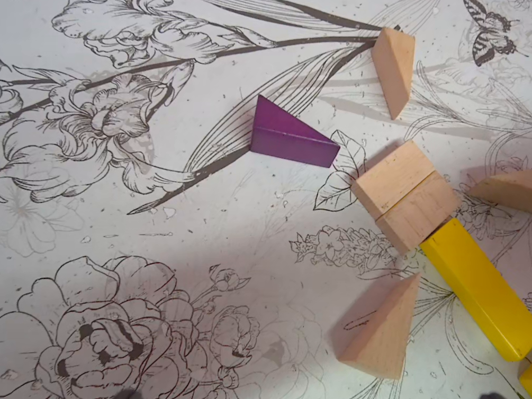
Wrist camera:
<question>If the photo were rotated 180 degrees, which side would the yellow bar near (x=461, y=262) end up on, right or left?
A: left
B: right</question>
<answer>A</answer>
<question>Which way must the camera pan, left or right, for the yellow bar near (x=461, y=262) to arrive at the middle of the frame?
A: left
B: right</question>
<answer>B</answer>
